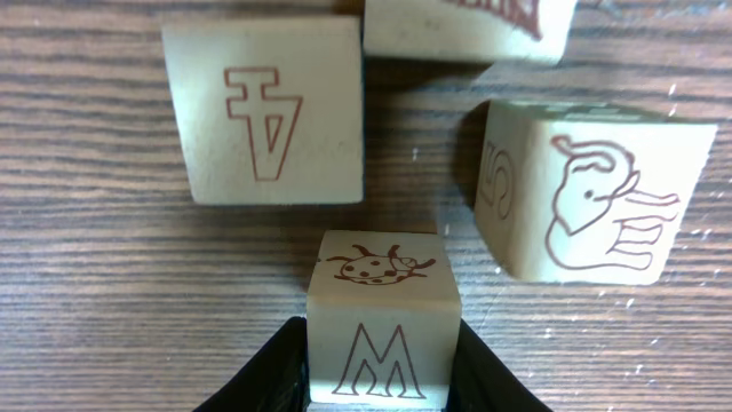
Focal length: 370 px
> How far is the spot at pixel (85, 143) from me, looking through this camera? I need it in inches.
3.6 in
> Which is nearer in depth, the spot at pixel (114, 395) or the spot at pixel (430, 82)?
the spot at pixel (430, 82)
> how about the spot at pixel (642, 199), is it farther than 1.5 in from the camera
yes
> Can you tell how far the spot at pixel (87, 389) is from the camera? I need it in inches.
4.9 in
